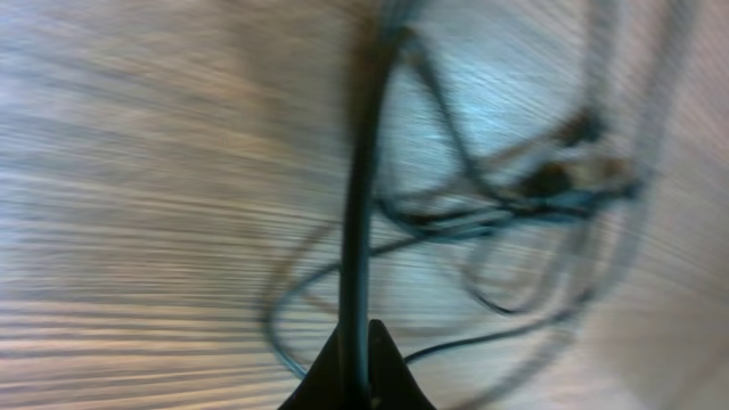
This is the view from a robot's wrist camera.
Give me the range from the camera to the spot at (362,226).
13.3 cm
How far back from the lens is the spot at (29,194)?
8.6 cm
Report the point-to-point distance between the spot at (84,62) and the spot at (29,194).
3.5 cm
